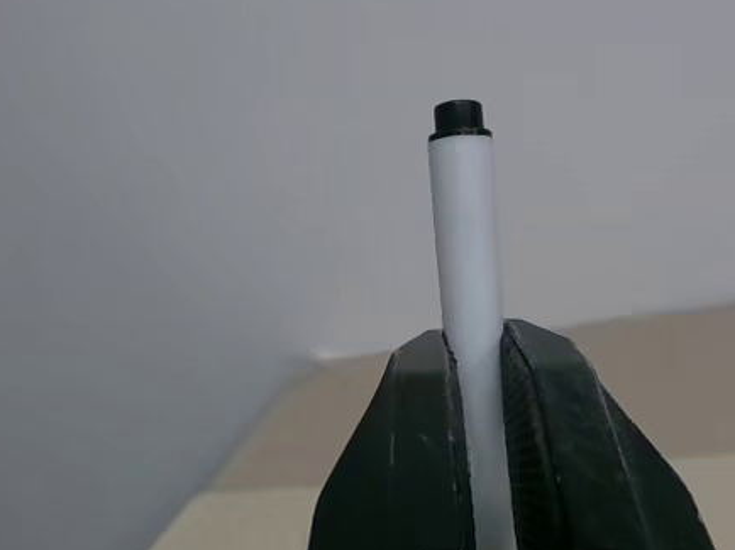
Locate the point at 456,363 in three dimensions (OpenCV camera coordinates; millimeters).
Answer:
(12, 12, 89)

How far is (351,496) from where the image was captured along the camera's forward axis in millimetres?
64

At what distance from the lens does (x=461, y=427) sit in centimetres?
7.2

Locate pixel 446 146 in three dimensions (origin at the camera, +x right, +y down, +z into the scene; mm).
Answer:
(11, -17, 90)

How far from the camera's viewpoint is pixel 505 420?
8.7 centimetres

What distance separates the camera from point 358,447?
0.228 ft

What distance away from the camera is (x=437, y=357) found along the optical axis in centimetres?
8.6

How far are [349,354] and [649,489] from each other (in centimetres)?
54.5

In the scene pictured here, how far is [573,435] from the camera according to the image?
65mm

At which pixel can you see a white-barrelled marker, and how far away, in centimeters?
(469, 288), 9.1 centimeters

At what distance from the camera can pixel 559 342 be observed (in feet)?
0.276

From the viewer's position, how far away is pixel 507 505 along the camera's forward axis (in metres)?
0.087
